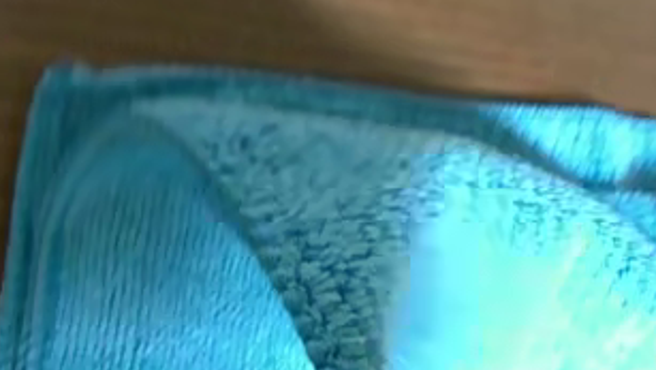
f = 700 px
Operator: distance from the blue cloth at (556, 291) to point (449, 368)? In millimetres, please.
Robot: Just about 35mm.
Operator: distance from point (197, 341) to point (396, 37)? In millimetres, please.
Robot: Just about 94mm.
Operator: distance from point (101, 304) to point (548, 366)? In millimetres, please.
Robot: Just about 114mm.
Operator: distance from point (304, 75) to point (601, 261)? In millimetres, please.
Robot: Just about 91mm.
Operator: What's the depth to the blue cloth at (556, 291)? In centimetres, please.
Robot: It's roughly 17.6cm from the lens.
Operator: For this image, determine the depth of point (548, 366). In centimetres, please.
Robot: Point (548, 366) sits about 18.2cm away.
